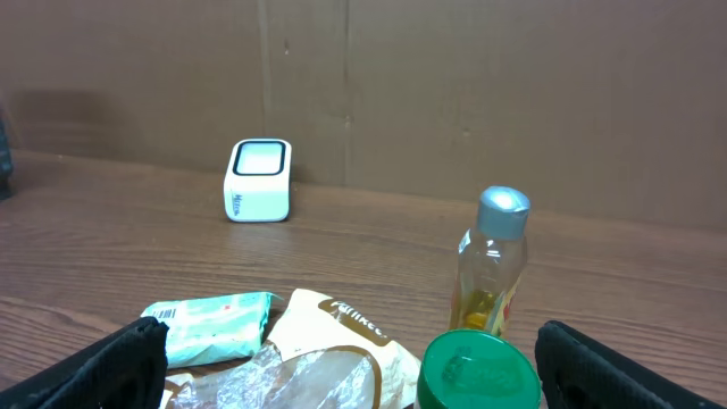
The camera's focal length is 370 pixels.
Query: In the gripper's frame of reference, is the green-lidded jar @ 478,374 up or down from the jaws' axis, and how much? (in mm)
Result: Move the gripper 102 millimeters down.
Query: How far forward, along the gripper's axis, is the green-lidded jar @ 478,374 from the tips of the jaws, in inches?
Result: 3.0 inches from the fingertips.
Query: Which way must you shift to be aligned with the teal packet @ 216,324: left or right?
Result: Should be left.
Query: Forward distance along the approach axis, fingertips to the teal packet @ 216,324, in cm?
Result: 16.8 centimeters in the pointing direction.
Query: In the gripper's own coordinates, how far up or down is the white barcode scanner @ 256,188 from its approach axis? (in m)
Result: You'd move 0.120 meters down.
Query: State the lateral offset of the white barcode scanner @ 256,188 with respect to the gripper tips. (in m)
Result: Maybe 0.145 meters left.
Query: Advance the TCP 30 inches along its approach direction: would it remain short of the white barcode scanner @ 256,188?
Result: No.
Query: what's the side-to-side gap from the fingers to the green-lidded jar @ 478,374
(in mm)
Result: 66 millimeters right.
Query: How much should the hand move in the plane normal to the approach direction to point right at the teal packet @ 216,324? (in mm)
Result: It's 123 millimeters left and 152 millimeters down.
